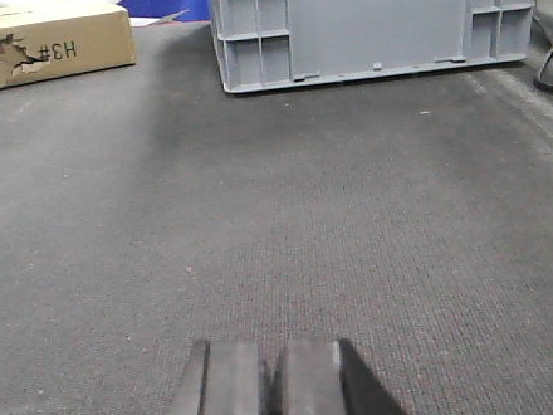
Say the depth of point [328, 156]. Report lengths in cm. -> Roughly 58.3 cm from the viewpoint.
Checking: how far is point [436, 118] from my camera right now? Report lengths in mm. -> It's roughly 645 mm from the lens.
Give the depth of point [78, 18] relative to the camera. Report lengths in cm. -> It's roughly 92.7 cm from the lens.
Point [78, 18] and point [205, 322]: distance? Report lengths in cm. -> The distance is about 70.8 cm.
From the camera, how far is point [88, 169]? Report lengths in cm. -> Its depth is about 60.5 cm.
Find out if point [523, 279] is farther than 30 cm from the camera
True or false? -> true
